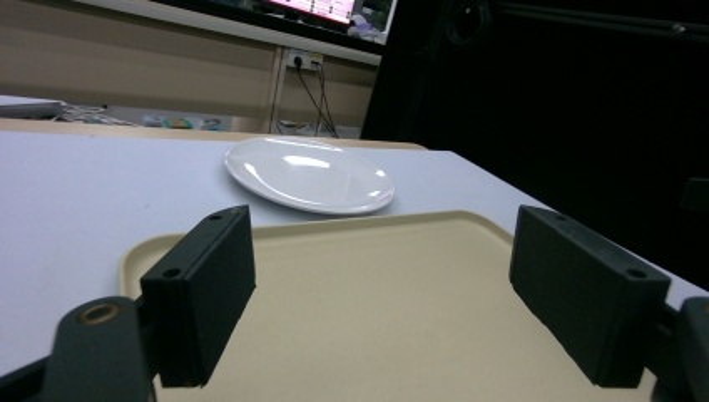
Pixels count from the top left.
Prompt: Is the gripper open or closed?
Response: The gripper is open.

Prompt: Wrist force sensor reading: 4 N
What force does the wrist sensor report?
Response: The wrist sensor reports a force of 4 N.

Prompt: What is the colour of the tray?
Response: The tray is beige.

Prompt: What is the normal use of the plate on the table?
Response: The plate is normally used for serving or holding food.

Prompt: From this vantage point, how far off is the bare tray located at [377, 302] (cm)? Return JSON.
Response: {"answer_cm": 27.8}

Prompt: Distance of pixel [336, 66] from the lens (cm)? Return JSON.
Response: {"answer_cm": 172.5}

